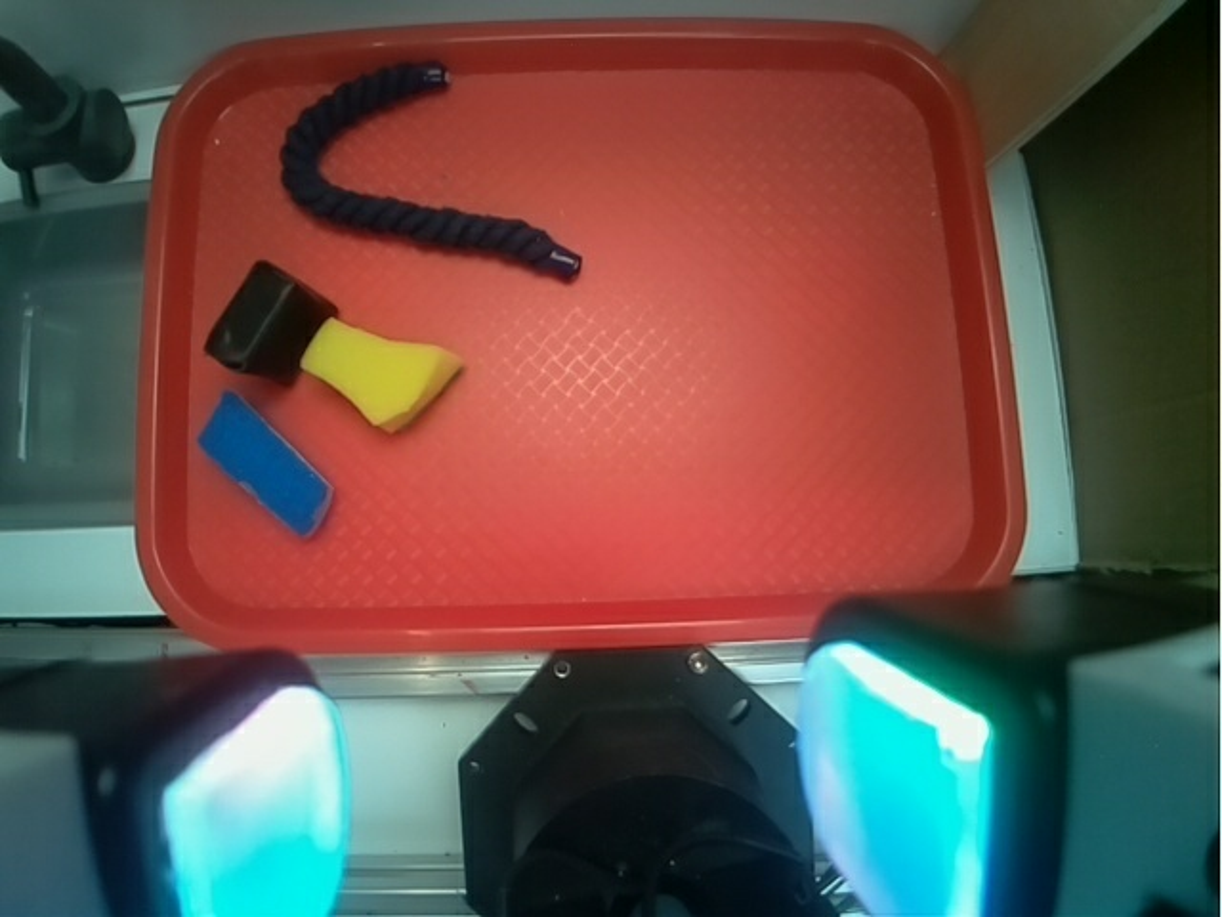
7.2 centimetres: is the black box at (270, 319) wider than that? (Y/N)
N
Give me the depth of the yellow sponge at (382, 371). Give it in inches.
11 inches or so.
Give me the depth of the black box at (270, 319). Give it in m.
Approximately 0.26 metres.
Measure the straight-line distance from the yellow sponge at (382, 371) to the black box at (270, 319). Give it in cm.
I get 5 centimetres.
